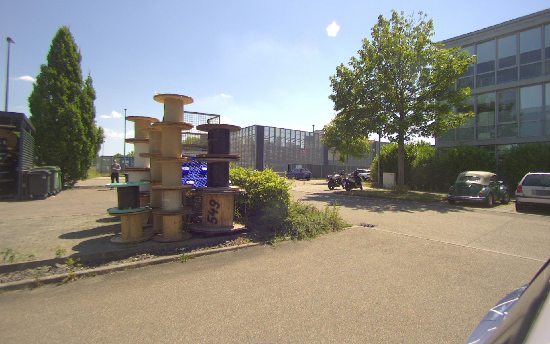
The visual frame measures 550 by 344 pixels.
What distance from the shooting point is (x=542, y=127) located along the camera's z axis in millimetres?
17885

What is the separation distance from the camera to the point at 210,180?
20.7 feet

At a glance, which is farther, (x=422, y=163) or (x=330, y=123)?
(x=330, y=123)

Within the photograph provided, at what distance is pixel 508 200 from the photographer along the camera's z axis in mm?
13338

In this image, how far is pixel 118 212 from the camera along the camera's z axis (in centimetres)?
545

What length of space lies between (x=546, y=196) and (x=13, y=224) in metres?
16.5

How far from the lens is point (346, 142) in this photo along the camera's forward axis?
95.4 feet

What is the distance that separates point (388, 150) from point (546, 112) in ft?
30.5

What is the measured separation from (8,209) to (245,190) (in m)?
8.37

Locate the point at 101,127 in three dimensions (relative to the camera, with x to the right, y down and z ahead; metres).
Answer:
(-18.57, -4.38, 31.07)

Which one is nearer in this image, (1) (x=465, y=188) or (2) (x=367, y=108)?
(1) (x=465, y=188)

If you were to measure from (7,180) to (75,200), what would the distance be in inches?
131

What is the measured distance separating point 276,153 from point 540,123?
38665 millimetres

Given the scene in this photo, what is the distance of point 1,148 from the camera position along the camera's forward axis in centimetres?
1190

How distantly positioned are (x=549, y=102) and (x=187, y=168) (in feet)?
73.8

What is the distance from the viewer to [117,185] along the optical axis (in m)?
5.37

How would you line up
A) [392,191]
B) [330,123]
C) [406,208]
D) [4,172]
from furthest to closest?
[330,123] > [392,191] > [4,172] > [406,208]

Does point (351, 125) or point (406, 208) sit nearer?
point (406, 208)

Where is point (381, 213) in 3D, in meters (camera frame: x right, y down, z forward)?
(3.74, 1.46, 9.62)

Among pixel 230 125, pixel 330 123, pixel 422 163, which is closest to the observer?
pixel 230 125

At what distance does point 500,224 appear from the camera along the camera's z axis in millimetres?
8052

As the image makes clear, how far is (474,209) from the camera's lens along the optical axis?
10784 mm

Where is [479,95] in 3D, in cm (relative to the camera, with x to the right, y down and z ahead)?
(1488, -504, 2037)
